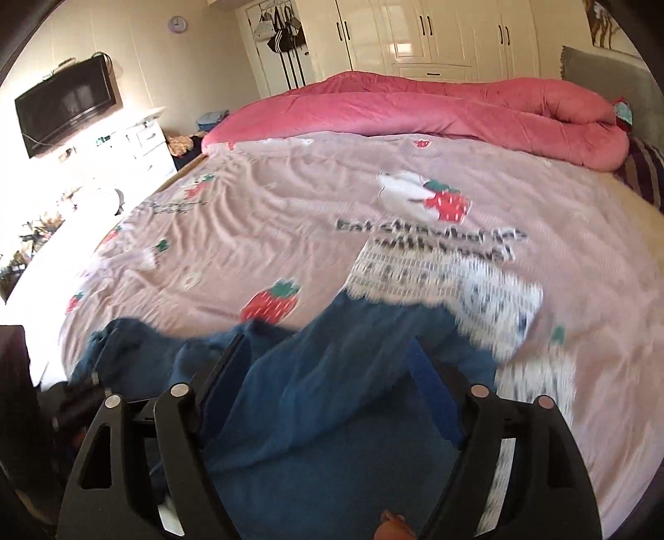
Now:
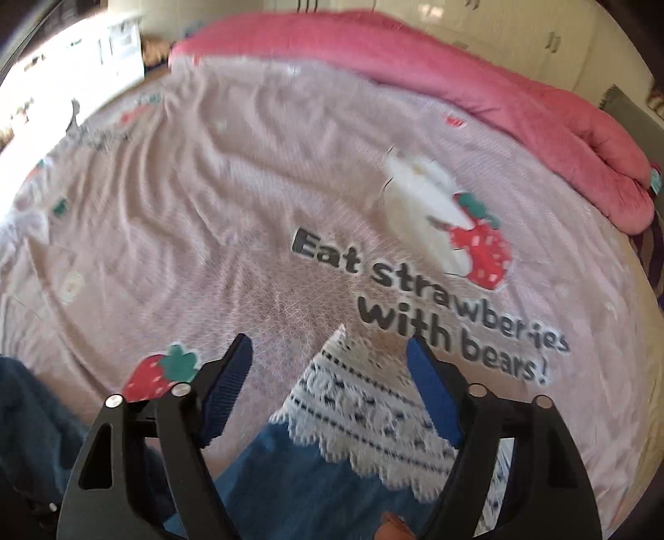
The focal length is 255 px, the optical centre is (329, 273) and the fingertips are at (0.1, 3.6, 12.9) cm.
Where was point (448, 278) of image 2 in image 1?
[426, 222]
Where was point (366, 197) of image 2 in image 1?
[371, 198]
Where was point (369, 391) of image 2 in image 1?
[387, 261]
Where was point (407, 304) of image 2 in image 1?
[402, 236]
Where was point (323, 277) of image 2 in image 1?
[355, 235]
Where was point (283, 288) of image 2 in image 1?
[335, 242]
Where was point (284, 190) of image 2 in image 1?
[325, 206]
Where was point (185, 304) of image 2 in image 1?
[282, 262]
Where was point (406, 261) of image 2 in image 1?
[398, 219]
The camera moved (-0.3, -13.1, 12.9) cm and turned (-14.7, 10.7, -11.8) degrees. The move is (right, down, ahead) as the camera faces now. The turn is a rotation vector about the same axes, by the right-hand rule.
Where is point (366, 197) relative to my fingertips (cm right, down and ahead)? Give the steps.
Match in image 1: (371, 198)
Lens distortion: small
Corrected for the turn = (371, 198) rotated by (14.7, -10.7, 11.8) degrees = (348, 129)
Parallax in y = 129 - 197 = -68 px
Pixels from centre = 129 - 273 = -144 px
Depth = (focal length * move down - pixels from centre * move ahead) / parallax = (255 * (-13.1) - (-144) * 12.9) / (-68) = (-3340.5 - (-1857.6)) / (-68) = -1482.9 / (-68) = 21.8 cm
Right of the camera: about 3.3 cm
Down from the camera: about -6.7 cm
Offset = (right, down, depth) - fingertips = (3.3, -6.7, 21.8) - (0.1, 3.6, 12.9) = (3.2, -10.3, 8.9) cm
Between the fingers? no
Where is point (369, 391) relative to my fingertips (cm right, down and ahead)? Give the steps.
Match in image 1: (387, 261)
Lens distortion: small
Corrected for the turn = (387, 261) rotated by (14.7, -10.7, 11.8) degrees = (348, 202)
Parallax in y = 202 - 391 = -189 px
Pixels from centre = 202 - 273 = -71 px
Depth = (focal length * move down - pixels from centre * move ahead) / parallax = (255 * (-13.1) - (-71) * 12.9) / (-189) = (-3340.5 - (-915.9)) / (-189) = -2424.6 / (-189) = 12.8 cm
Right of the camera: about 2.2 cm
Down from the camera: about 6.4 cm
Offset = (right, down, depth) - fingertips = (2.2, 6.4, 12.8) - (0.1, 3.6, 12.9) = (2.1, 2.8, -0.1) cm
Between the fingers? no
